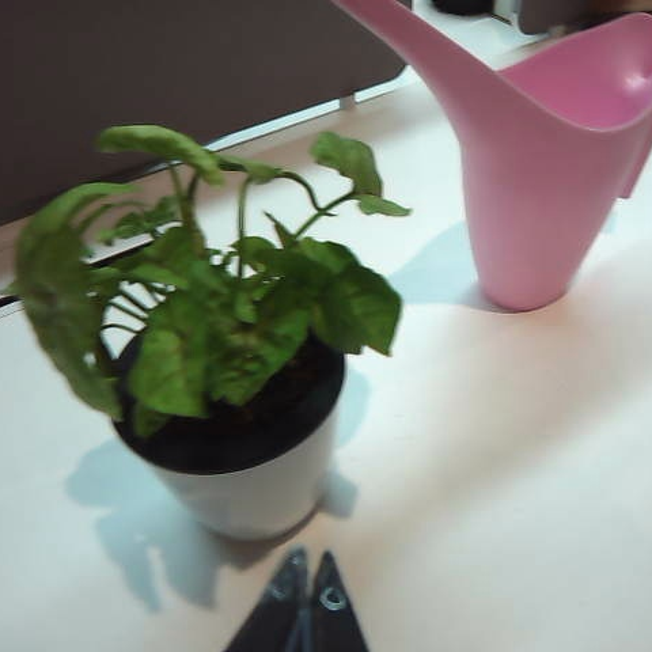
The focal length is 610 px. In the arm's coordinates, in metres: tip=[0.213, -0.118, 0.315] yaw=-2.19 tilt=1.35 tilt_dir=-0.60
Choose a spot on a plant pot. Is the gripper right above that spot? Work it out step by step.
Plant pot: at (245, 467)
Where the gripper would land: below the image
Gap right in the image ≈ -0.068 m
Gap up in the image ≈ 0.137 m
Image right, in the arm's axes = (cos(yaw), sin(yaw)) = (cos(-2.19), sin(-2.19)) = (-0.580, -0.814)
Image up, in the arm's axes = (-sin(yaw), cos(yaw)) = (0.814, -0.580)
Move = gap right * image right + gap up * image up = -0.068 * (-0.580, -0.814) + 0.137 * (0.814, -0.580) = (0.151, -0.024) m
Target = tip + move = (0.213, -0.118) + (0.151, -0.024) = (0.364, -0.142) m
Distance to move = sqrt(0.151^2 + (-0.024)^2) = 0.153 m
Lined up (within 0.02 m)? 0.153 >= 0.02, so no
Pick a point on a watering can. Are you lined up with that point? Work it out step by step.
Watering can: at (558, 128)
Where the gripper would land: below the image
Gap right in the image ≈ 0.120 m
Gap up in the image ≈ 0.346 m
Image right, in the arm's axes = (cos(yaw), sin(yaw)) = (cos(-2.19), sin(-2.19)) = (-0.580, -0.814)
Image up, in the arm's axes = (-sin(yaw), cos(yaw)) = (0.814, -0.580)
Move = gap right * image right + gap up * image up = 0.120 * (-0.580, -0.814) + 0.346 * (0.814, -0.580) = (0.212, -0.298) m
Target = tip + move = (0.213, -0.118) + (0.212, -0.298) = (0.425, -0.416) m
Distance to move = sqrt(0.212^2 + (-0.298)^2) = 0.366 m
Lined up (within 0.02 m)? 0.366 >= 0.02, so no
